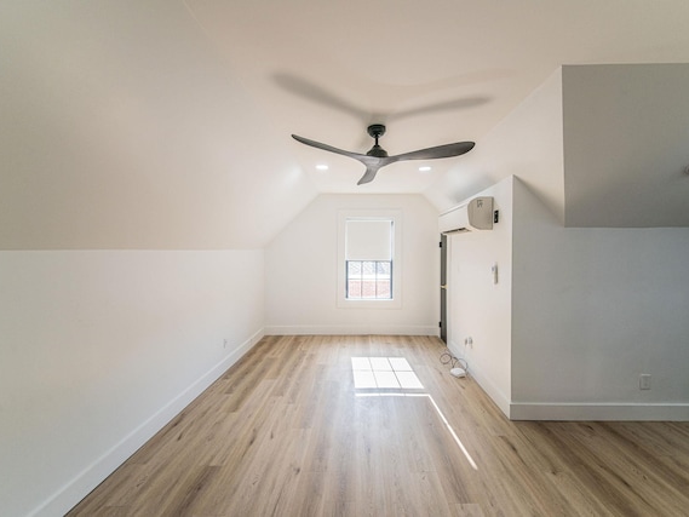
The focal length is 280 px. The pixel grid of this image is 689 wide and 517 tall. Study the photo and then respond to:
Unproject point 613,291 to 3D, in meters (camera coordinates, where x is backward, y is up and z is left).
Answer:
(-2.38, -0.28, -2.32)

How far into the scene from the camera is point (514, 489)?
5.60 feet

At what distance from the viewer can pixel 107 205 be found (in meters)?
1.64

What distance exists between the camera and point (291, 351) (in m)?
4.18

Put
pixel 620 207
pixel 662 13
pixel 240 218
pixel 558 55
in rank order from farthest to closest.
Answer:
pixel 240 218, pixel 620 207, pixel 558 55, pixel 662 13

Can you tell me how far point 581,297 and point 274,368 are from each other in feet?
10.9

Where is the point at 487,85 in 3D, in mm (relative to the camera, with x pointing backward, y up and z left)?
(-1777, 1097, -910)

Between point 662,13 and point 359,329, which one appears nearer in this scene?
point 662,13

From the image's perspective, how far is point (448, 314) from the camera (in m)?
4.22

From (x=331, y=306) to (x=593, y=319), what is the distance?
3.57 metres

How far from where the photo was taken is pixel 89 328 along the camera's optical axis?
1798mm

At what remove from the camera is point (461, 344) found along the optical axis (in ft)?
12.0

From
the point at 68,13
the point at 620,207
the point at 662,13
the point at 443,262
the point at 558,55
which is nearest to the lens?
the point at 68,13

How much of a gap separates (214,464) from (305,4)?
2.70 m

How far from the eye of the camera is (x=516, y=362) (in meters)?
2.45

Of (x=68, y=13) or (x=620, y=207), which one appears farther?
(x=620, y=207)

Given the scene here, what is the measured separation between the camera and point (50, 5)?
0.95 meters

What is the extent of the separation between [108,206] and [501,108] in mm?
2655

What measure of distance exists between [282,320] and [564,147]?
4.47 m

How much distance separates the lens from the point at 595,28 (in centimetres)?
130

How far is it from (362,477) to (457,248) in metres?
2.93

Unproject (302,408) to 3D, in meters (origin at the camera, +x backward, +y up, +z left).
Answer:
(-2.64, -1.40, 0.39)

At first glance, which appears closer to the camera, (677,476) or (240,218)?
(677,476)
